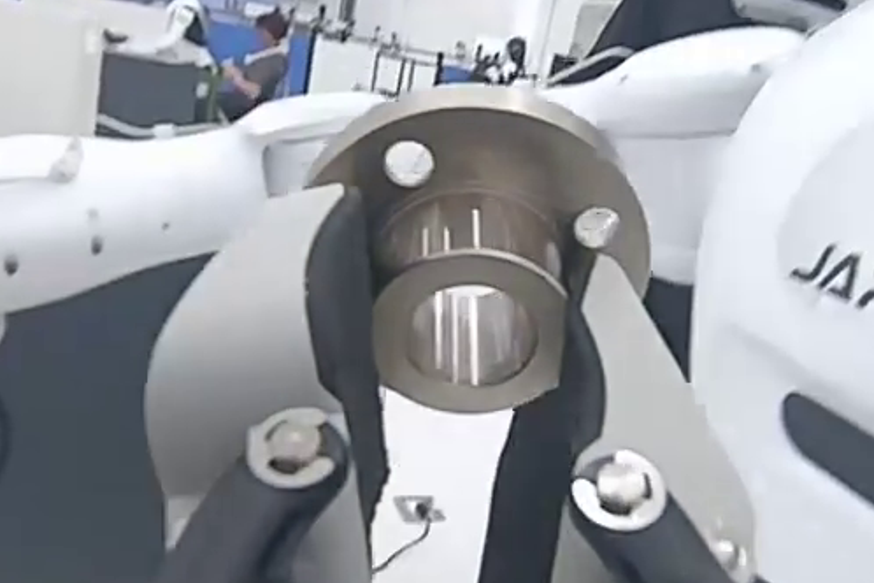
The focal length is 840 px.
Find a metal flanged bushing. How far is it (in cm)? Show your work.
Location: (472, 183)
Edge pixels: (439, 88), (545, 390)
Size in the image = √((545 − 439)² + (390 − 88)²) = 320 px
True size ≈ 4.9 cm
Distance = focal length × true size ÷ size in the image = 840 × 4.9 ÷ 320 = 12.9 cm
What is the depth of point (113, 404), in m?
1.23
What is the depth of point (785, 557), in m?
0.25
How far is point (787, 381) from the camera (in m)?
0.25
